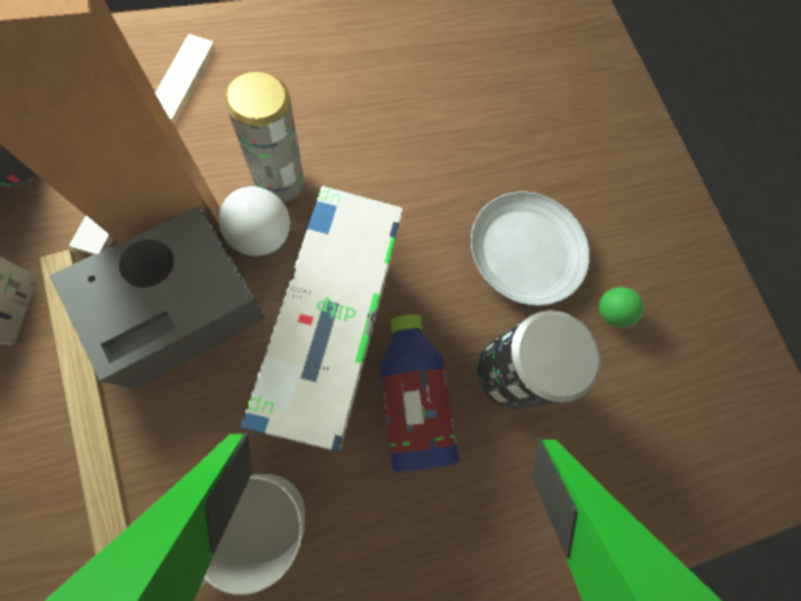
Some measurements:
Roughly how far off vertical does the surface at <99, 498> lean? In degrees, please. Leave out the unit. 90
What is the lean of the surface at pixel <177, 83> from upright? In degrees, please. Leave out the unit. 89
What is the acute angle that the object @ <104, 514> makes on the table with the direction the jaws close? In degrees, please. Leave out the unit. 68
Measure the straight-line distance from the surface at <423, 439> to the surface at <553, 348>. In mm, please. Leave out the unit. 130
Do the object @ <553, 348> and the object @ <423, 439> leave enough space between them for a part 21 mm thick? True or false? true
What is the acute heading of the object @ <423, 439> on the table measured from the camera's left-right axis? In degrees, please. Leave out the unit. 82
